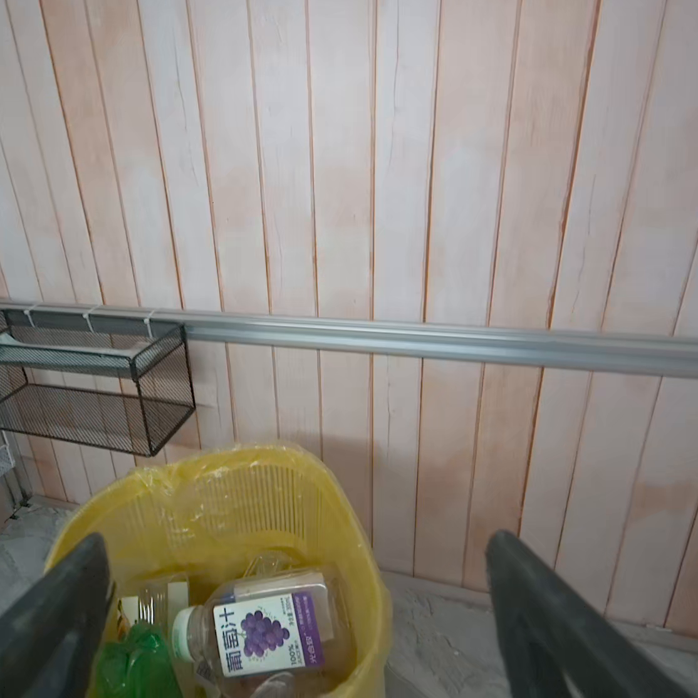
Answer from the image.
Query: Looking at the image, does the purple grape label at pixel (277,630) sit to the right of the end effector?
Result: nope
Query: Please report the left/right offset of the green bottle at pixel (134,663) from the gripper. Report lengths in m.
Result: left 0.138 m
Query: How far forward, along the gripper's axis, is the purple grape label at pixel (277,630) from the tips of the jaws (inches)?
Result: 5.6 in
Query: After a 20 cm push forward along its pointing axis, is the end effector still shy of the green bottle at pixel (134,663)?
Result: nope
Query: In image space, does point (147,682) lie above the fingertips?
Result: nope
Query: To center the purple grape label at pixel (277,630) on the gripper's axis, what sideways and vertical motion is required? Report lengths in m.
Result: left 0.022 m; down 0.289 m
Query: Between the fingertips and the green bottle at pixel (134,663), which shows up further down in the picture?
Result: the green bottle at pixel (134,663)
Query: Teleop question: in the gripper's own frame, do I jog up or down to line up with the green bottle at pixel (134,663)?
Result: down
